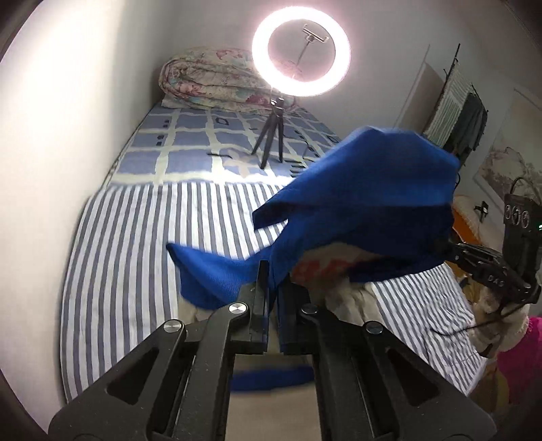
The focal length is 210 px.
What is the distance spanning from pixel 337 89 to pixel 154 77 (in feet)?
4.829

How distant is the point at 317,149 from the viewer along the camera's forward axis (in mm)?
865

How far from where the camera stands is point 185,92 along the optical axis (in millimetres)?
778

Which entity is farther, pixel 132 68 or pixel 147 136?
pixel 147 136

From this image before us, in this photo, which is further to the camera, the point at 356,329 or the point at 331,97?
the point at 331,97

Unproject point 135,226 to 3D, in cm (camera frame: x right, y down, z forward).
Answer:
(-25.1, 1.9, 33.2)

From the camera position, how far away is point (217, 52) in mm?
720

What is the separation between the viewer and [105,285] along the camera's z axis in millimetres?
239

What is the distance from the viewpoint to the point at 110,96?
334mm

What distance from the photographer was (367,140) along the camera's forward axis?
0.073m

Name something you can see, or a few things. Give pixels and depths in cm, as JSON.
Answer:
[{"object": "striped bed", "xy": [136, 237], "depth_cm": 31.7}, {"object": "blue jacket", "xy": [372, 189], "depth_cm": 7.6}]

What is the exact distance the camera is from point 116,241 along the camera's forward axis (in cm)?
29.5

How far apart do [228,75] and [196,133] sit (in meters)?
0.374

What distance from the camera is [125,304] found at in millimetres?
234

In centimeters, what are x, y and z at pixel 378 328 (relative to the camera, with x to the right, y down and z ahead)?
(3.9, 4.0, 6.0)

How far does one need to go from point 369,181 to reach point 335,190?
0.047 feet

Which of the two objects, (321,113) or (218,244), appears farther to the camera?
(321,113)

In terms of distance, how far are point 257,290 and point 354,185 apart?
60mm
